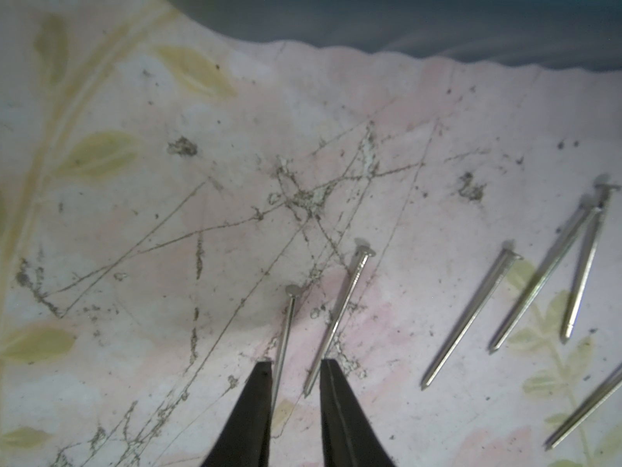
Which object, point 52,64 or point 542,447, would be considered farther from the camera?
point 542,447

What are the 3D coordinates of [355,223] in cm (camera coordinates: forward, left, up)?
(10.6, -1.8, 0.4)

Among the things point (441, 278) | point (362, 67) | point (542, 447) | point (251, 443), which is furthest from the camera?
point (542, 447)

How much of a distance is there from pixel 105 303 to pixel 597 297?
8.77 inches

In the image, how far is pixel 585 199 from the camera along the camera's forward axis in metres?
0.117

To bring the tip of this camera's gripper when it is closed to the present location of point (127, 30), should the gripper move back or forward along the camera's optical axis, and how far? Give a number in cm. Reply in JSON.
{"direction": "back", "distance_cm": 1.8}

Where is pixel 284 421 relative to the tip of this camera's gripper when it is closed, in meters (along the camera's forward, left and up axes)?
(0.035, 0.008, -0.038)

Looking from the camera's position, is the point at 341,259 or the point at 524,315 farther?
the point at 524,315

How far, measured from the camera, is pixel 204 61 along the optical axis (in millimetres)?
83

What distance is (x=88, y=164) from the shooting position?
87 millimetres

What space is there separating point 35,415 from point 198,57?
0.520 feet

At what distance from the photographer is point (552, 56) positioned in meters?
0.098

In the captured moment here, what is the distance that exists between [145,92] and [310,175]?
0.062 meters

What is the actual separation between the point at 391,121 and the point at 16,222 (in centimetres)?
14.0

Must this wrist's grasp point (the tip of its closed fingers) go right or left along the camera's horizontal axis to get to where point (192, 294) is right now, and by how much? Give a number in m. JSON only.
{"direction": "left", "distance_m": 0.044}

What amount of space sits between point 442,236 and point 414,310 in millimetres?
34

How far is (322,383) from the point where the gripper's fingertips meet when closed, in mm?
10

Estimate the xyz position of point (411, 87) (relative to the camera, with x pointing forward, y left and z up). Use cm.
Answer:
(9.5, -3.6, 4.9)

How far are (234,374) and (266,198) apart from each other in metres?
0.078

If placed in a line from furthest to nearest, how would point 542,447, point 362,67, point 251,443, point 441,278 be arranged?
point 542,447, point 441,278, point 362,67, point 251,443

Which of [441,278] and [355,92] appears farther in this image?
[441,278]

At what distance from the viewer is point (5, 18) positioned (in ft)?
0.238

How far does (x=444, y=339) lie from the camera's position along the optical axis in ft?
0.424

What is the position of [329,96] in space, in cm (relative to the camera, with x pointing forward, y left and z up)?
(9.2, -0.6, 4.5)

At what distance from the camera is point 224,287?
0.349 ft

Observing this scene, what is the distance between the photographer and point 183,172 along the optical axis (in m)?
0.092

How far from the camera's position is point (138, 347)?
0.109 meters
